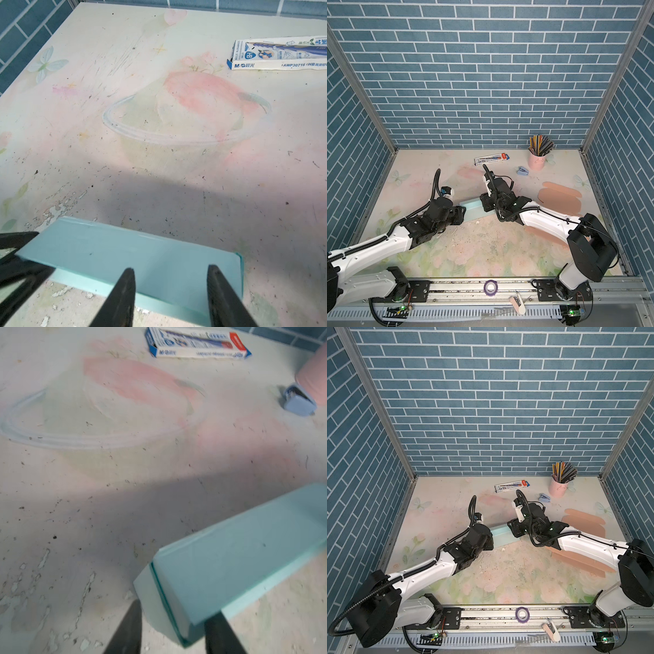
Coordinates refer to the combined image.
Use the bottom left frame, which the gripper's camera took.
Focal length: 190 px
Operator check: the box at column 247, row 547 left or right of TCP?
Right, no doubt.
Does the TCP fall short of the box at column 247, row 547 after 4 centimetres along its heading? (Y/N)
N
